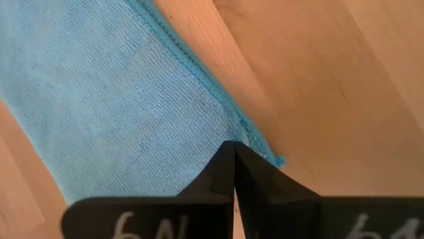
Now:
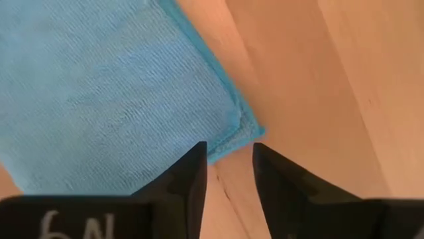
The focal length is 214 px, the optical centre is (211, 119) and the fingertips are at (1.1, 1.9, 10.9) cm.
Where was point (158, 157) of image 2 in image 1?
[172, 187]
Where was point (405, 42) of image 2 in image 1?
out of view
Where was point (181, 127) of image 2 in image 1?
[191, 158]
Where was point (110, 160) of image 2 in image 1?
[133, 189]
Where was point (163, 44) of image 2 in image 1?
[164, 77]
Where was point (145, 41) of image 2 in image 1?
[148, 76]
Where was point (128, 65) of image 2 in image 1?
[138, 100]
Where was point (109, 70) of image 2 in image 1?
[124, 106]
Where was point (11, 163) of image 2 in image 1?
[64, 189]
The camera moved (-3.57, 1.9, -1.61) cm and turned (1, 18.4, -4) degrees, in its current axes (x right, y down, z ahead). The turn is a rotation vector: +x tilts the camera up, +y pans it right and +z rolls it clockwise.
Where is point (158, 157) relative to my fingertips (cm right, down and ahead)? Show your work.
In image 1: (172, 187)
Lens distortion: small
With the camera's turn undone = (172, 187) rotated by (-1, -18.4, 4) degrees = (87, 194)
Shift in x = 87 - 158 = -71 px
Pixels from centre = 87 - 211 = -124 px
Depth = (focal length * move right - pixels from centre * move ahead) / shift = (214 * (-3.57) - (-124) * (-1.61)) / (-71) = (-763.98 - 199.64) / (-71) = -963.62 / (-71) = 13.6 cm
Right of the camera = (x - centre x) * depth / focal length = (158 - 211) * 13.6 / 214 = -3.4 cm
Down from the camera = (y - centre y) * depth / focal length = (157 - 119) * 13.6 / 214 = 2.4 cm
Offset = (right, down, depth) - fingertips = (-3.4, 2.4, 13.6) - (1.1, 1.9, 10.9) = (-4.5, 0.5, 2.7) cm
Between the fingers? no
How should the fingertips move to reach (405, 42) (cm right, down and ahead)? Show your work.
In image 1: out of view, so can't triangulate
Depth: about 12.3 cm
Right of the camera: about 11.3 cm
Down from the camera: about -4.5 cm
Offset = (right, down, depth) - fingertips = (11.3, -4.5, 12.3) - (1.1, 1.9, 10.9) = (10.2, -6.4, 1.4) cm
Between the fingers? no
